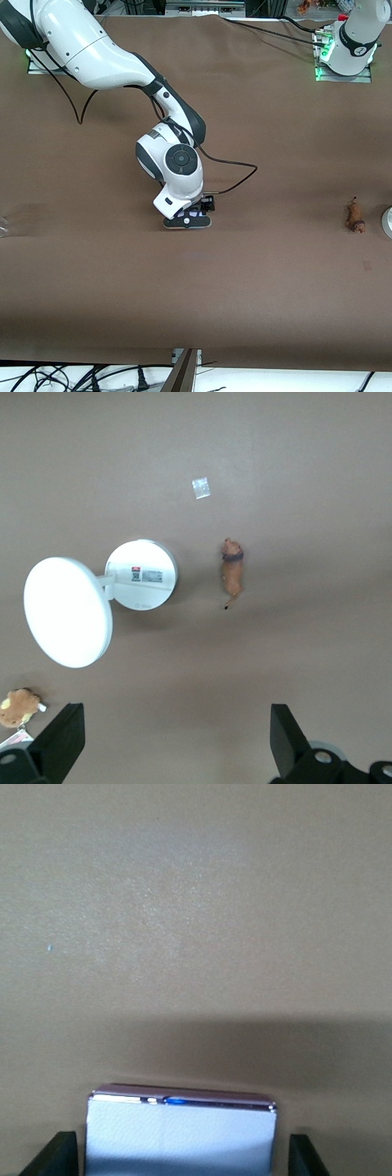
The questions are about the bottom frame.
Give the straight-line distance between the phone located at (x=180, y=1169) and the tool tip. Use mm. Distance is 24 millimeters.
